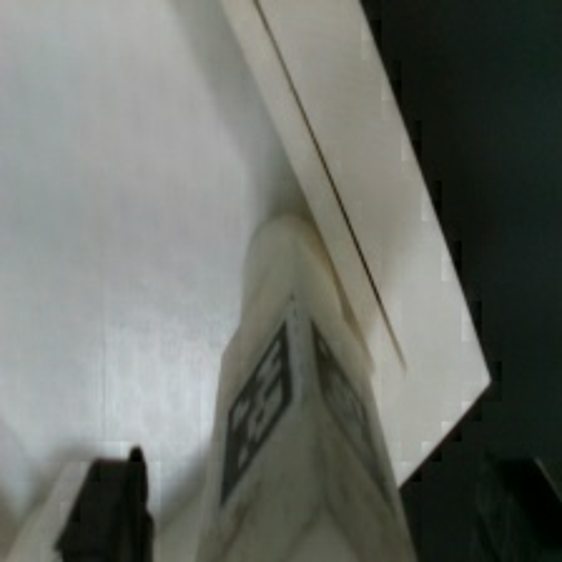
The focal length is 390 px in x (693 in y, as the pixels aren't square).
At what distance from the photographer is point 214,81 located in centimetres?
12.8

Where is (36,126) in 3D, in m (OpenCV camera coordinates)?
(-0.080, -0.027, 0.129)

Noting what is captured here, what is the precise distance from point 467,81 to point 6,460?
0.615ft

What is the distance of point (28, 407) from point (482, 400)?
0.18 m

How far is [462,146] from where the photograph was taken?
5.44 inches

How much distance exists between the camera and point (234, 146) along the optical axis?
0.13 metres

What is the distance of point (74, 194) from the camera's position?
134 millimetres

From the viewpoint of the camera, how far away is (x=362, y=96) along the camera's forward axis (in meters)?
0.11

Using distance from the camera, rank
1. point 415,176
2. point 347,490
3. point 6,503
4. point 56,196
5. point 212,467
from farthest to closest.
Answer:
point 6,503 → point 56,196 → point 415,176 → point 212,467 → point 347,490

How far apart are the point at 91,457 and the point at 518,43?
0.18 meters

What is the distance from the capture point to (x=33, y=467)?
155 millimetres

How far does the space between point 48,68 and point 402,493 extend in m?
0.16

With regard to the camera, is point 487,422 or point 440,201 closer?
point 440,201

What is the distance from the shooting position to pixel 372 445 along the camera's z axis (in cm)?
8.6

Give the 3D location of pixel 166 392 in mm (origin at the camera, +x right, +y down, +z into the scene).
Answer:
(-45, 25, 151)

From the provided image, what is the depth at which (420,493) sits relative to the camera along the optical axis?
168mm

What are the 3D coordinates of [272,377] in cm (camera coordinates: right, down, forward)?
(-0.3, 1.2, 8.4)

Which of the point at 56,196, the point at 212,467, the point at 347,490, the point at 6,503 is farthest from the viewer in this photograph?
the point at 6,503

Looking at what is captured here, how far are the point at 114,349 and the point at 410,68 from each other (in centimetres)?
11.8

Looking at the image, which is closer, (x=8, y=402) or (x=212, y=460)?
(x=212, y=460)

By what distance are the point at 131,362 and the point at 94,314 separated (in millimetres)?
16

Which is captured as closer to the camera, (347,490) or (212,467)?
(347,490)

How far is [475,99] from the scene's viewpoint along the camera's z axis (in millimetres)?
135
